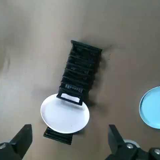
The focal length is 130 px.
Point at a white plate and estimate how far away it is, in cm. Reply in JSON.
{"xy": [65, 113], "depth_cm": 49.8}
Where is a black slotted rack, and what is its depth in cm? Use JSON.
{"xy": [81, 66], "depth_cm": 51.4}
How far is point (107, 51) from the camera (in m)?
0.54
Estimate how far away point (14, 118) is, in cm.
60.2
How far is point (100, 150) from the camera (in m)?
0.59
